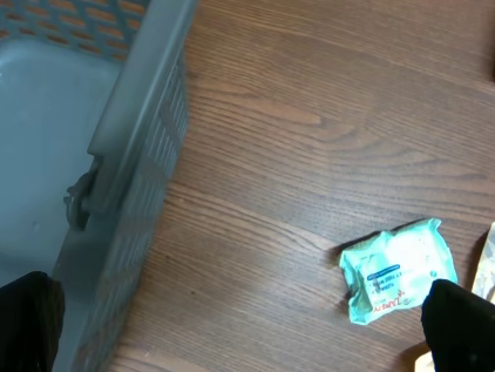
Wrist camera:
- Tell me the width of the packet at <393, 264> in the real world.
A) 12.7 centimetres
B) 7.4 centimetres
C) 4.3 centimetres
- B
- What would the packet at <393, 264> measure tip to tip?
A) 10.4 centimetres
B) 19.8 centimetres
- A
